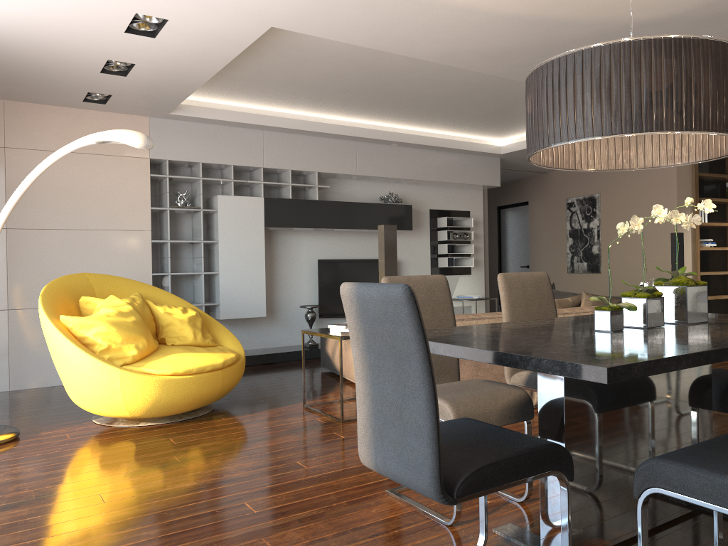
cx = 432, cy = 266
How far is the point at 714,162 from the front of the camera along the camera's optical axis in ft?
28.1

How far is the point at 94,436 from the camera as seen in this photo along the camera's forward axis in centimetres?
384

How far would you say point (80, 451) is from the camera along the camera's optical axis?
11.6 feet

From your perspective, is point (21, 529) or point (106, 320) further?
point (106, 320)

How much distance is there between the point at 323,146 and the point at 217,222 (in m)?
1.50

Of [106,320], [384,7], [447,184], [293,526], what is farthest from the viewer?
[447,184]

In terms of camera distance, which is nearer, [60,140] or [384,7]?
[384,7]

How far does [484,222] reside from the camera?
371 inches

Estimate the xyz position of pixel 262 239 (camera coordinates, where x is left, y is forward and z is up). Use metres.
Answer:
(1.82, 6.70, 0.29)

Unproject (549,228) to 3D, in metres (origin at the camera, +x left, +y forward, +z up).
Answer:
(-1.90, 10.22, 0.62)

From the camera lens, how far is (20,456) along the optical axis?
11.3ft

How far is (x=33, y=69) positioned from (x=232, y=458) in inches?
131

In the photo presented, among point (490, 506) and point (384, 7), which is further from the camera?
point (384, 7)

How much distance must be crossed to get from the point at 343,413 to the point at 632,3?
3169 mm

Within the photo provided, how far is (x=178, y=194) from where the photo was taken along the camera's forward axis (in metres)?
6.26

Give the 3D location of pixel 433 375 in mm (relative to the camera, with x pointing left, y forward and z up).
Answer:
(-1, 1573, -274)

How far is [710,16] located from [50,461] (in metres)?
4.57

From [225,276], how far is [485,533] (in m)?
4.95

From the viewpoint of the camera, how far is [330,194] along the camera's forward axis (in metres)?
7.60

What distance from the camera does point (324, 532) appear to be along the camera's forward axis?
7.80 feet

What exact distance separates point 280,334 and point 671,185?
204 inches

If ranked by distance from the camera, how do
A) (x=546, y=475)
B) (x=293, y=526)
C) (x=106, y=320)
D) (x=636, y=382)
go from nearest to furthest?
(x=546, y=475), (x=636, y=382), (x=293, y=526), (x=106, y=320)

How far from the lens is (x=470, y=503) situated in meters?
2.64
